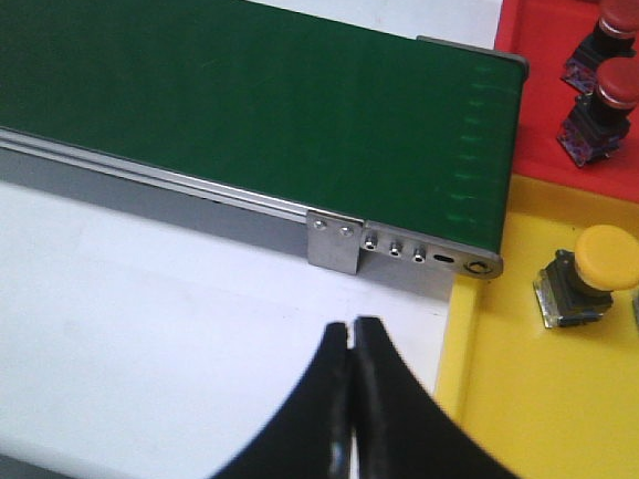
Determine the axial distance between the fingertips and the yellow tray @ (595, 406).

About 165 mm.

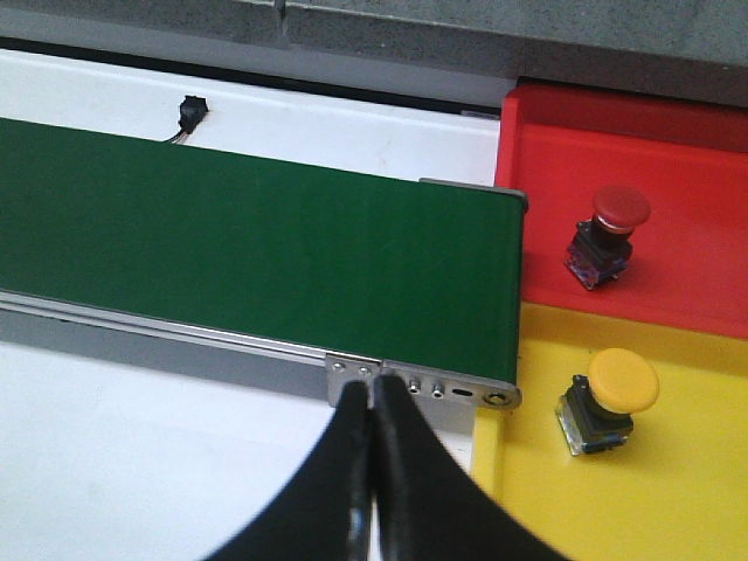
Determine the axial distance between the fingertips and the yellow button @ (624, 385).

About 176 mm.

